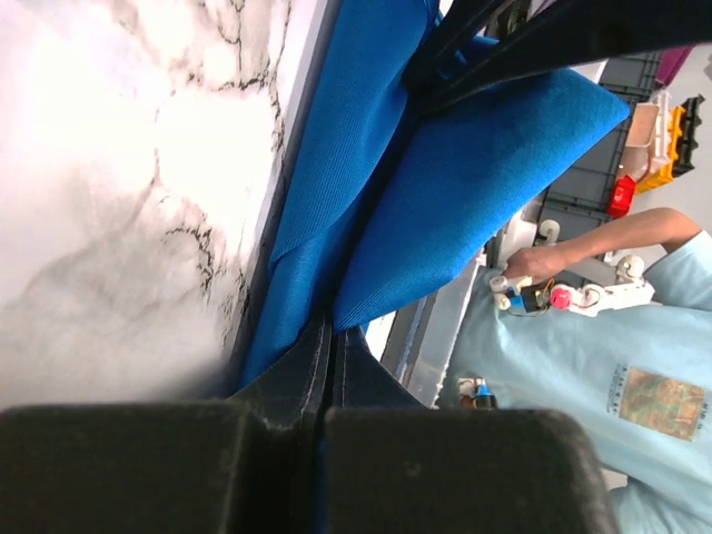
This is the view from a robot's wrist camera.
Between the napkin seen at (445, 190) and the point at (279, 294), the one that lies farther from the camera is the napkin seen at (445, 190).
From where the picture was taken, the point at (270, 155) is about 4.0 inches away.
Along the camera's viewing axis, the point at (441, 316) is 20.3 inches out.
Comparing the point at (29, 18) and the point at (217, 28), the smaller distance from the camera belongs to the point at (29, 18).
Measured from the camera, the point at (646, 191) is 92.1 inches away.
